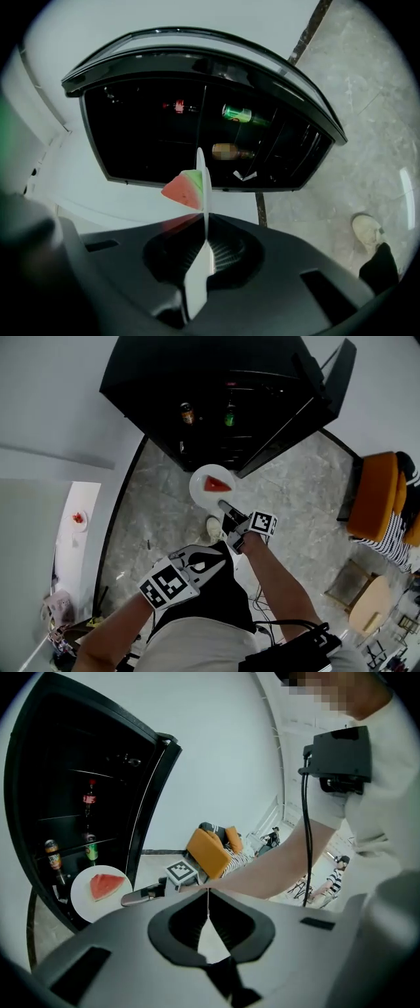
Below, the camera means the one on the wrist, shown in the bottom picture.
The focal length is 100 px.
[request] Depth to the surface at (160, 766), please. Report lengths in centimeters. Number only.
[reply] 25.0
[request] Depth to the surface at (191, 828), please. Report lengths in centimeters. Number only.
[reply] 137.4
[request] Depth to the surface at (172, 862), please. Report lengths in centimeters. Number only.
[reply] 132.3
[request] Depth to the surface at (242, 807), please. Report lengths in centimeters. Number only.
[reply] 182.5
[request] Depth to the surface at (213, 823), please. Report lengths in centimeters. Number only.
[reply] 160.4
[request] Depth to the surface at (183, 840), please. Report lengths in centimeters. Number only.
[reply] 141.1
